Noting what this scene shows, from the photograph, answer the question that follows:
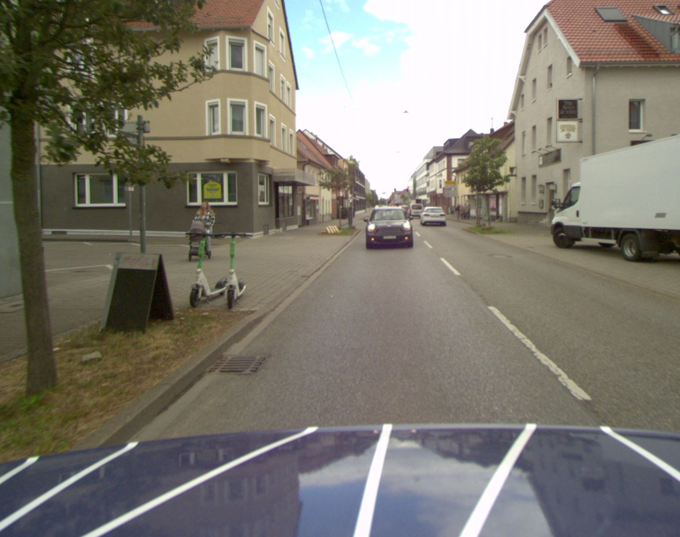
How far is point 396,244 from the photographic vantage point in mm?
15144

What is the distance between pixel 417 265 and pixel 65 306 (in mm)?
7972

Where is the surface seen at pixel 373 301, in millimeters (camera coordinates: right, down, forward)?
(643, 544, 7526)

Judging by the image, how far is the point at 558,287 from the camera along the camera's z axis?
841 centimetres

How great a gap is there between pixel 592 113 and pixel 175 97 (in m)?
20.0

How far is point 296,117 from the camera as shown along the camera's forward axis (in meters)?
28.8

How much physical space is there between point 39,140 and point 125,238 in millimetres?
18753

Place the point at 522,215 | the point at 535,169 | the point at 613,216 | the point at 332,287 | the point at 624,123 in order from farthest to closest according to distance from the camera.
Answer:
the point at 522,215
the point at 535,169
the point at 624,123
the point at 613,216
the point at 332,287

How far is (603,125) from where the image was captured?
1790cm

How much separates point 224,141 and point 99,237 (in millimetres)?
7278

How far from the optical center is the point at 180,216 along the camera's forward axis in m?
21.1

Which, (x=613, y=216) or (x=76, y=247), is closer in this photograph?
(x=613, y=216)

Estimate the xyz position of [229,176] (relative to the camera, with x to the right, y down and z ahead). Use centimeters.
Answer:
(-517, -447, 2079)

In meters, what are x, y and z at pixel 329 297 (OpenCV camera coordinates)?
(-0.14, 0.51, 8.26)

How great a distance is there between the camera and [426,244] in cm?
1781

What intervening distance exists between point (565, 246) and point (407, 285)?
26.5ft

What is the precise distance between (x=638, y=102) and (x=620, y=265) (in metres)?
12.1

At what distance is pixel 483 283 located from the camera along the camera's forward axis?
352 inches

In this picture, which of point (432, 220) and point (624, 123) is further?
point (432, 220)

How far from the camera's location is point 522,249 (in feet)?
50.2

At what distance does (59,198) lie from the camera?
2171 cm

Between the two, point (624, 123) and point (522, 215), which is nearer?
point (624, 123)

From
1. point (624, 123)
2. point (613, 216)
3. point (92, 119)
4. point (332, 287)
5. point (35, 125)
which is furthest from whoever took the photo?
point (624, 123)
